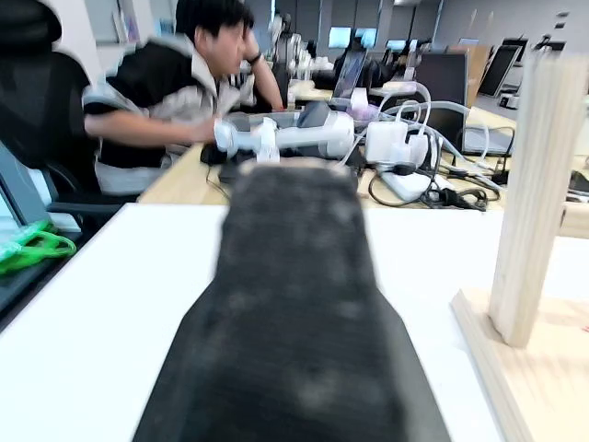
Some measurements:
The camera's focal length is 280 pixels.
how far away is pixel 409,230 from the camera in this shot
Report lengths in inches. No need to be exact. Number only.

16

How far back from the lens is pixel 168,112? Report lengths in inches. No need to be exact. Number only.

32

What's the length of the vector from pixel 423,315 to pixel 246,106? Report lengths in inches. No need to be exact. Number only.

42

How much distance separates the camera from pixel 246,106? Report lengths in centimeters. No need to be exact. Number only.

113

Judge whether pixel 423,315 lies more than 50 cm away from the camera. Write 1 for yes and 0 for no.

0

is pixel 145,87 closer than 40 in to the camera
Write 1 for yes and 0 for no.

1

